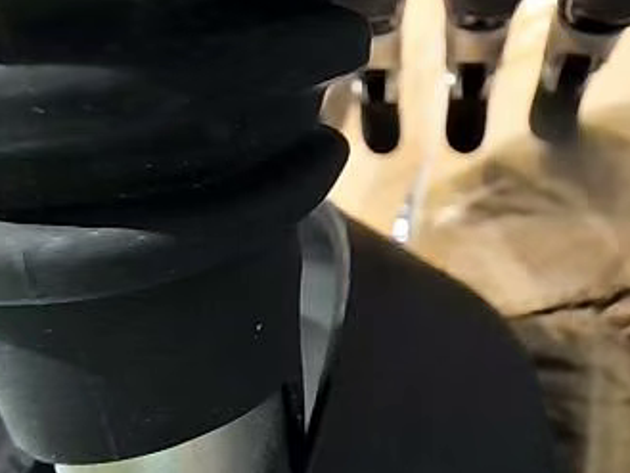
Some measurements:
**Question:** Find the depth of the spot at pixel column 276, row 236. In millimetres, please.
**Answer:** About 65 millimetres from the camera.

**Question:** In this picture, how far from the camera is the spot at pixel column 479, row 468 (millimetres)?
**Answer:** Maybe 94 millimetres.

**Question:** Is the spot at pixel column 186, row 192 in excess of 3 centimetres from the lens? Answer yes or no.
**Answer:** yes

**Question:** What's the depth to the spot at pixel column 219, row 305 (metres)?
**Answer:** The spot at pixel column 219, row 305 sits about 0.065 metres away.

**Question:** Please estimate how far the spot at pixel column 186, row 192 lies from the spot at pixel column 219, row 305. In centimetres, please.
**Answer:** Around 1.4 centimetres.

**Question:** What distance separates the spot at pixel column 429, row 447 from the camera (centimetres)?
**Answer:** Roughly 9.3 centimetres from the viewpoint.

